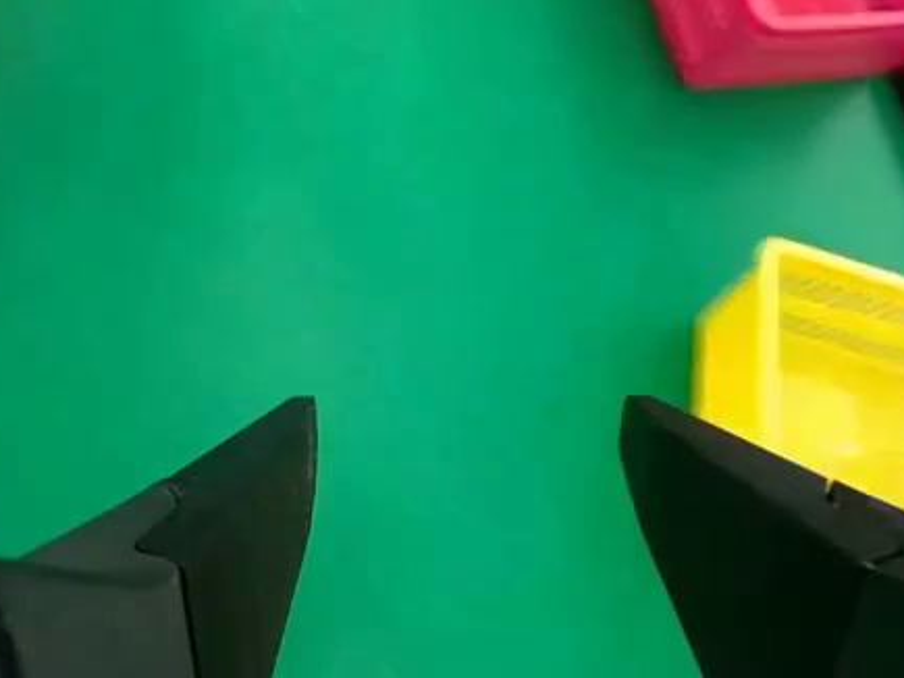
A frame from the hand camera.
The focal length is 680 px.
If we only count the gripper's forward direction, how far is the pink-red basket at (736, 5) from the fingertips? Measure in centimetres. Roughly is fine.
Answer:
Looks like 20 cm.
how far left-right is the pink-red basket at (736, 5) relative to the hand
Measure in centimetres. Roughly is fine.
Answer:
About 12 cm right.
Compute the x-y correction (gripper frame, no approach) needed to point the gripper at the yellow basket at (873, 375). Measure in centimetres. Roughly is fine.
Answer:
The gripper should go 19 cm right and 7 cm down.
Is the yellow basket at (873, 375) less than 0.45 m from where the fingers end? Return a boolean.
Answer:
True
